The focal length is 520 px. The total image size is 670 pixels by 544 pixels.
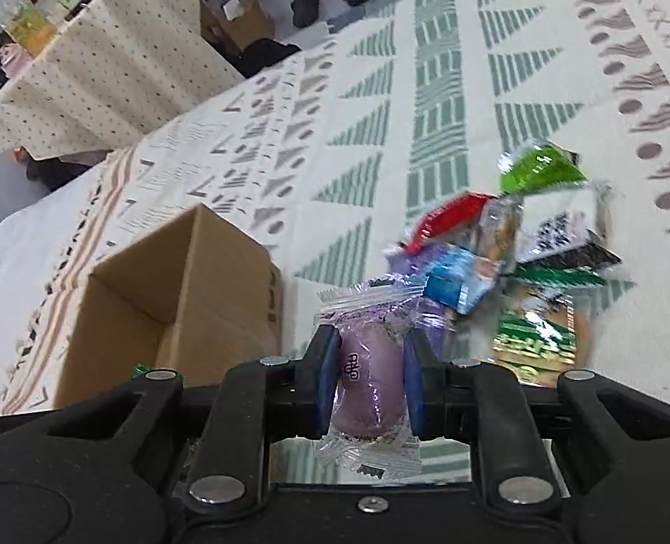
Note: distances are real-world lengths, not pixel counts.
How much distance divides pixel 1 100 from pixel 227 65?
511mm

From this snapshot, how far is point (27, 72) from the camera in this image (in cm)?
85.6

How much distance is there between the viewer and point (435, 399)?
0.094 metres

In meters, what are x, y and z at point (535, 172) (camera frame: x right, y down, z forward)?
(0.129, -0.063, 0.317)

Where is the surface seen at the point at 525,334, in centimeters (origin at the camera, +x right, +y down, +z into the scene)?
(9.8, 3.4, 25.8)

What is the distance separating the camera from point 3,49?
1.124 meters

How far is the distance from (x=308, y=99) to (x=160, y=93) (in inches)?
20.55

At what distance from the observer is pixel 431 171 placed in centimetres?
41.1

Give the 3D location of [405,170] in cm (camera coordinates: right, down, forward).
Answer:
(5.9, -8.5, 43.2)

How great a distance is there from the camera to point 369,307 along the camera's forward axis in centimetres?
13.8

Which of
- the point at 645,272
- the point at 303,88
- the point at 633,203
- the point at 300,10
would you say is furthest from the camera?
the point at 300,10

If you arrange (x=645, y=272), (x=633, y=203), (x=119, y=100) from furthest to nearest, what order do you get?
(x=119, y=100) → (x=633, y=203) → (x=645, y=272)

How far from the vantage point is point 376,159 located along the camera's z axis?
46.5 centimetres

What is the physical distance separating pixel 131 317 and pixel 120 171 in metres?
0.493

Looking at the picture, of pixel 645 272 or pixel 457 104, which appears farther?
pixel 457 104

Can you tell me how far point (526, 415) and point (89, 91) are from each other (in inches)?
41.84

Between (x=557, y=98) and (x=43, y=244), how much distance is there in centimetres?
91.7

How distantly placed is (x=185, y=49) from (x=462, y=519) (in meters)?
1.117

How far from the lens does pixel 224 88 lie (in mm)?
1083

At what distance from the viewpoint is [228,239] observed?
373 mm

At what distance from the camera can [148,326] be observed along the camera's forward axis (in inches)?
18.43

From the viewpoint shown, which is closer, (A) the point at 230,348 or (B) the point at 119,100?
(A) the point at 230,348

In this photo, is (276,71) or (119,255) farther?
(276,71)
